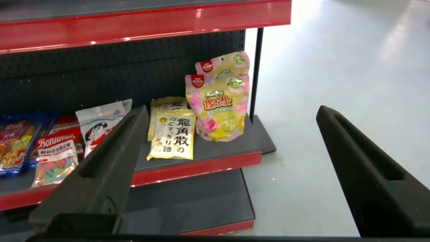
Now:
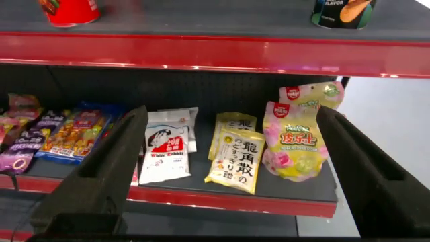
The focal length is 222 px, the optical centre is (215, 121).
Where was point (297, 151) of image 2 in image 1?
[220, 114]
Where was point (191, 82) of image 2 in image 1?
[118, 75]
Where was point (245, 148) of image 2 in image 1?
[179, 124]
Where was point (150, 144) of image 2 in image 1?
[87, 139]
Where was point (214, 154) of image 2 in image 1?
[152, 135]
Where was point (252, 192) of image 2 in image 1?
[191, 158]
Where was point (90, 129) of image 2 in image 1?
[18, 140]
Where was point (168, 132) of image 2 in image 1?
[105, 125]
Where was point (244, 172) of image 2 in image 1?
[181, 143]
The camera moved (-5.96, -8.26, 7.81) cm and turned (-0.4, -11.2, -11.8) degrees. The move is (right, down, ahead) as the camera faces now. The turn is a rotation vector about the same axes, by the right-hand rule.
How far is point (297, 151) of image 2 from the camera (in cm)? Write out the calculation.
Same point in image 1: (220, 114)
Lens distortion: small
Corrected for the turn = (220, 114) rotated by (0.4, 11.2, 11.8) degrees = (265, 118)
Parallax in y = 118 − 151 = -33 px
Pixels from centre = 118 − 121 = -3 px
Depth = (focal length × move down − pixels from centre × move ahead) ÷ parallax = (222 × (-8.26) − (-3) × 7.81) ÷ (-33) = (-1833.72 − (-23.43)) ÷ (-33) = -1810.29 ÷ (-33) = 54.9 cm
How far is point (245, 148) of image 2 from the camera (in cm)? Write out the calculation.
Same point in image 1: (179, 124)
Lens distortion: small
Corrected for the turn = (179, 124) rotated by (0.4, 11.2, 11.8) degrees = (223, 120)
Parallax in y = 120 − 148 = -28 px
Pixels from centre = 120 − 121 = -1 px
Depth = (focal length × move down − pixels from centre × move ahead) ÷ parallax = (222 × (-8.26) − (-1) × 7.81) ÷ (-28) = (-1833.72 − (-7.81)) ÷ (-28) = -1825.91 ÷ (-28) = 65.2 cm
